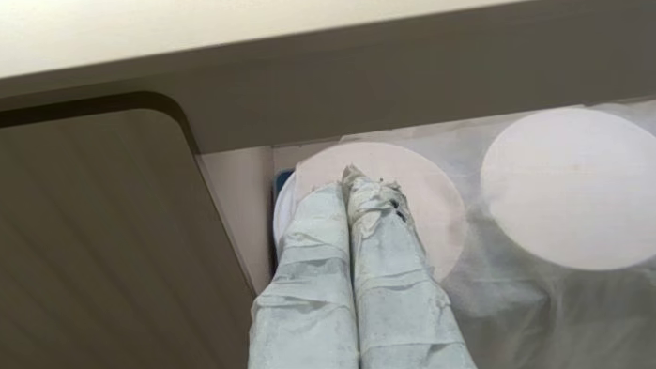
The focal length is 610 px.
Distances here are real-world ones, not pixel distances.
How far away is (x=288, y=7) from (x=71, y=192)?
0.223 metres

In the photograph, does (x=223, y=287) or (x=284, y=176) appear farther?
(x=284, y=176)

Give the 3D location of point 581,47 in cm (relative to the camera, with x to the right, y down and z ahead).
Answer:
(15.7, -8.5, 38.8)

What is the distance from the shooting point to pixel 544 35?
376 millimetres

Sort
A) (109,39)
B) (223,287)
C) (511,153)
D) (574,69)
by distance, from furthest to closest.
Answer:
(511,153)
(223,287)
(574,69)
(109,39)

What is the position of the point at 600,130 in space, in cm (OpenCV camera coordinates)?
(36.8, -7.2, 83.5)

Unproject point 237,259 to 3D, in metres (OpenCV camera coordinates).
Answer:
(-0.084, 0.070, 0.551)

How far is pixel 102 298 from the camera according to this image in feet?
1.927

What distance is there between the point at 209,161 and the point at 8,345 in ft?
1.263

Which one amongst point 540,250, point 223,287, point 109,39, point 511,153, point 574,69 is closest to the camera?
point 109,39

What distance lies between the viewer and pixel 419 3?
1.181ft

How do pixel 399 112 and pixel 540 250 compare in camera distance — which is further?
pixel 540 250

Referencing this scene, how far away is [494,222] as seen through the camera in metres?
0.765

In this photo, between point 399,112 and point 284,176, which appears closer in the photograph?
point 399,112

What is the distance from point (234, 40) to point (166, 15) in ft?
0.181

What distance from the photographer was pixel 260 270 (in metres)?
0.658

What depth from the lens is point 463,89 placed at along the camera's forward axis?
1.360 feet

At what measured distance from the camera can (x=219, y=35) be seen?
361 mm

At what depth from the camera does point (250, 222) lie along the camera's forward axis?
0.638 m

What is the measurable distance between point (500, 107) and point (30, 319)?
51.2 centimetres

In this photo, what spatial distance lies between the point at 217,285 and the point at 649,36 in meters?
0.413

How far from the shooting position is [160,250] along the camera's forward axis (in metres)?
0.527

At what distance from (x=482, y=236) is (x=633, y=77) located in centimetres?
36.7
